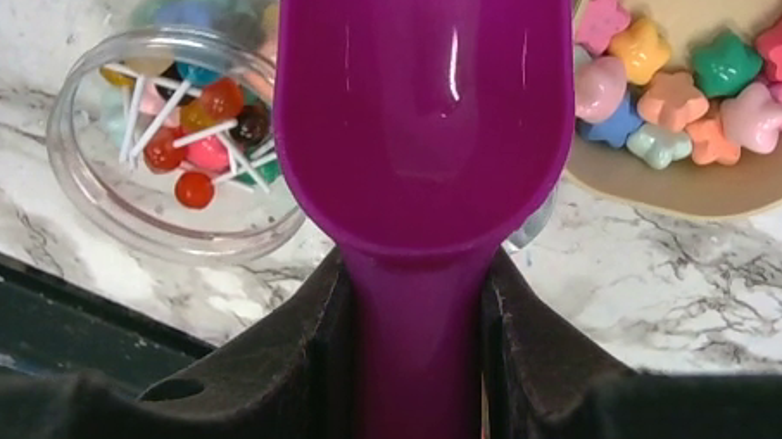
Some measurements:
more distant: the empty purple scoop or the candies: the candies
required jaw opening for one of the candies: 2.1 centimetres
